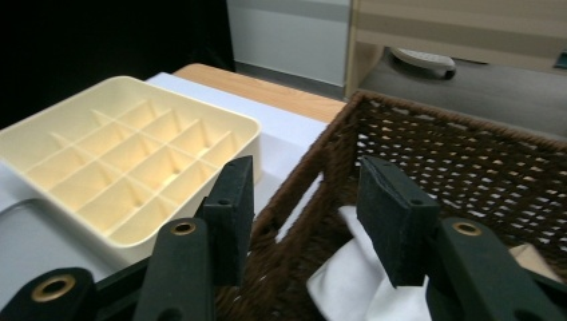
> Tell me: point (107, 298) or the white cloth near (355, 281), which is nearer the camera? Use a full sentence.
In this photo, of point (107, 298) and the white cloth near (355, 281), the one closer to the camera is point (107, 298).
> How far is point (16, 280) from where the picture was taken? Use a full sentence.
Point (16, 280) is at a depth of 29.6 cm.
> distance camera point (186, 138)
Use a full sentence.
Point (186, 138) has a depth from the camera of 39.5 cm.
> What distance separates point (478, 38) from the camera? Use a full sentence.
The distance between the lens and point (478, 38) is 115.2 cm.
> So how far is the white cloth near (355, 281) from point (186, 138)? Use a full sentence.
The straight-line distance between the white cloth near (355, 281) and point (186, 138) is 28.1 cm.
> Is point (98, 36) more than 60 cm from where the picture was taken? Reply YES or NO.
YES.
